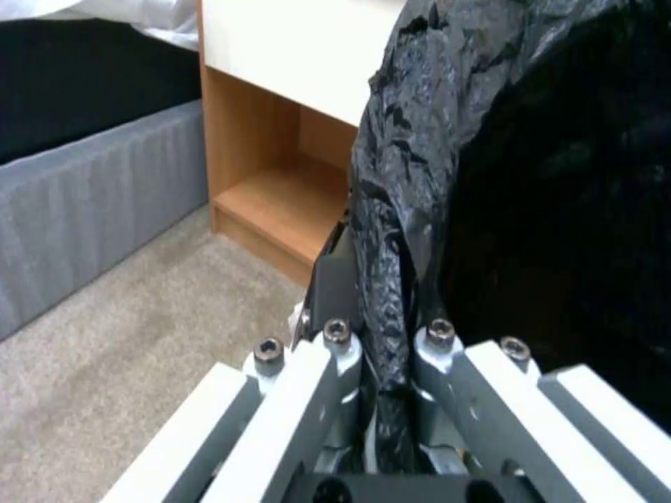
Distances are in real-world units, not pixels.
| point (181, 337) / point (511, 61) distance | 55.7 cm. |
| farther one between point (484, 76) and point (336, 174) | Point (336, 174). |
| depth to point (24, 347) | 51.0 cm. |
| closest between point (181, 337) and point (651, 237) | Point (651, 237). |
